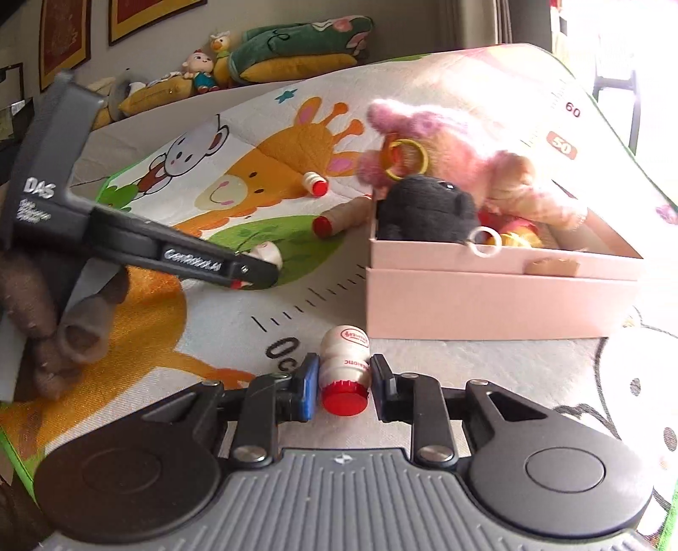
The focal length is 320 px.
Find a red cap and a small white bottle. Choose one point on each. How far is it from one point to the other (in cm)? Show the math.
Red cap: at (344, 399), depth ≈ 11.6 cm
Small white bottle: at (344, 375), depth ≈ 12.2 cm
Difference across the image ≈ 0.8 cm
Depth difference = 12.2 − 11.6 = 0.6 cm
Total distance = √(difference across the image² + depth difference²) = √(0.8² + 0.6²) = 1.0 cm
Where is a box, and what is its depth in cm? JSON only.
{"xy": [436, 291], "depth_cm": 17.2}
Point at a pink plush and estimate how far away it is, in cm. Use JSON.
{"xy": [502, 184], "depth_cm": 18.9}
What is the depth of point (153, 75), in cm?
112.5
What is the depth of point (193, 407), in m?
0.075
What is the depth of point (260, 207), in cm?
39.4
